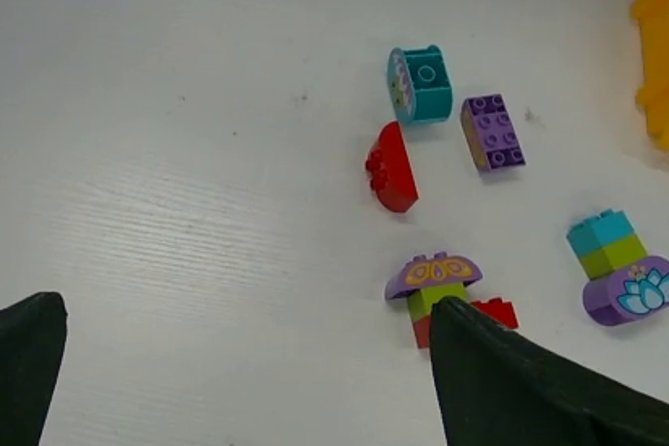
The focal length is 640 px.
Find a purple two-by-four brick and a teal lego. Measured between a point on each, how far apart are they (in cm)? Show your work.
Purple two-by-four brick: pixel (490, 120), depth ≈ 49.1 cm
Teal lego: pixel (418, 75), depth ≈ 47.3 cm
Gap across the image ≈ 6.7 cm
Depth gap = 49.1 - 47.3 = 1.8 cm
Distance = √(gap across the image² + depth gap²) = √(6.7² + 1.8²) = 6.9 cm
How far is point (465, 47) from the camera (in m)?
0.536
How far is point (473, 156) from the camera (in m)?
0.503
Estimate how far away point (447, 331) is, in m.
0.133
